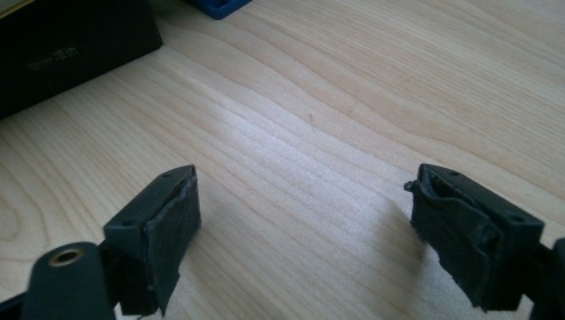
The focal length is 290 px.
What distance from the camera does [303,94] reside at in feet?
0.436

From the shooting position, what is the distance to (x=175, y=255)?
0.240 ft

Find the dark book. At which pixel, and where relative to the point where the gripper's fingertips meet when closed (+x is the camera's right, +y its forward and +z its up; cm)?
(65, 46), offset (-9.6, 0.4, 5.5)

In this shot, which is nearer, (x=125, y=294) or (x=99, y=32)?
(x=125, y=294)

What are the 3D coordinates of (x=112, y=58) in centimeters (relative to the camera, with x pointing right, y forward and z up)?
(-7.8, 13.2, 4.7)

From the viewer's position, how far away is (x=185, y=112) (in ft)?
0.414

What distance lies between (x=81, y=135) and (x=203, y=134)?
0.165 feet

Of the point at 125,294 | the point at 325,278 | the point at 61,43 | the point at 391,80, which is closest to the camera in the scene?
the point at 125,294

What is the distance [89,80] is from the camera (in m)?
0.134

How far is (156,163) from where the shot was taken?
0.114 metres

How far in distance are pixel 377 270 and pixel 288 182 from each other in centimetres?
4.3

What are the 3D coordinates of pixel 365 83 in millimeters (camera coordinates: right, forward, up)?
(40, 137, 37)

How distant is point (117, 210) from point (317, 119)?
0.086 metres

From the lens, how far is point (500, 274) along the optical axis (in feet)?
0.202

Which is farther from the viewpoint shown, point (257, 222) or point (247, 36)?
point (247, 36)

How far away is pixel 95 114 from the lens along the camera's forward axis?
4.92 inches

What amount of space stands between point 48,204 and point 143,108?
51mm

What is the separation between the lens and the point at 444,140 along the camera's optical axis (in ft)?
0.400
